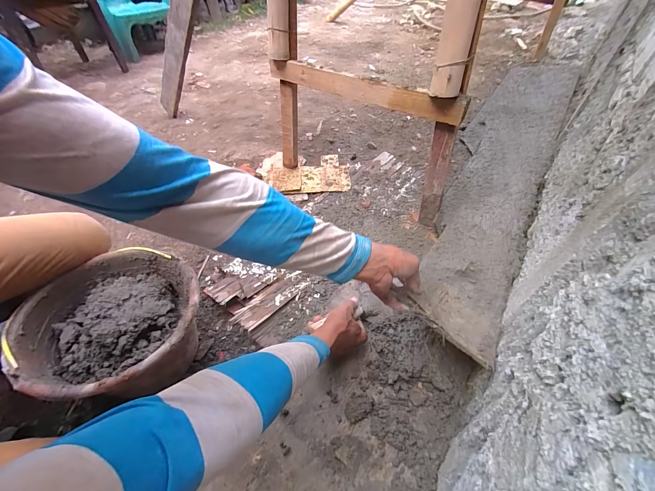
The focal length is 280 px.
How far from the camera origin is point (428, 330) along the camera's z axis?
0.598 m

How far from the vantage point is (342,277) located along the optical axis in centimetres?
38.3

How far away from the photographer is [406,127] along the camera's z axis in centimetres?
138.5

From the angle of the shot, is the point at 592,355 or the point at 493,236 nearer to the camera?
the point at 592,355

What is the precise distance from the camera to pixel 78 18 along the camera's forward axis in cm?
166.5

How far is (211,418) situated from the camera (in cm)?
26.0

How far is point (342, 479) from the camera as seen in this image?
0.444 meters

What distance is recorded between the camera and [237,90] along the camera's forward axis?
171.6 cm

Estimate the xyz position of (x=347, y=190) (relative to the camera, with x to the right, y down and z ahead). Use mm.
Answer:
(73, -197, 1008)

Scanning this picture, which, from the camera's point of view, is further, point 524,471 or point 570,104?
point 570,104

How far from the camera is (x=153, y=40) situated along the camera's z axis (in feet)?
6.938

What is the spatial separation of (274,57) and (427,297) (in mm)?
794

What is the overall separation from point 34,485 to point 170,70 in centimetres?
146.7

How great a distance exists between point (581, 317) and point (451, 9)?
1.860ft

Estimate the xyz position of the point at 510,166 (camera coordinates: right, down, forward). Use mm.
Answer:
(698, -303, 1077)

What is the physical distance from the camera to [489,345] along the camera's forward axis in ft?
1.497

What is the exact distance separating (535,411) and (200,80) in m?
2.144

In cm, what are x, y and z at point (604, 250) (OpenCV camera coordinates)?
(32.1, 0.6, 32.7)

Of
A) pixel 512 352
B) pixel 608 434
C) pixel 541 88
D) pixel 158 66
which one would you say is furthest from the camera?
pixel 158 66

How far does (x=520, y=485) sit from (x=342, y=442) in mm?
287

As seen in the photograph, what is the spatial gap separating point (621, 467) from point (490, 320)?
0.337m

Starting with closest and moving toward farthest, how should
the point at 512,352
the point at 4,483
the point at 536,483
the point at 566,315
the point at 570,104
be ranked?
the point at 4,483 → the point at 536,483 → the point at 566,315 → the point at 512,352 → the point at 570,104

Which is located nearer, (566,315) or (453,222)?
(566,315)
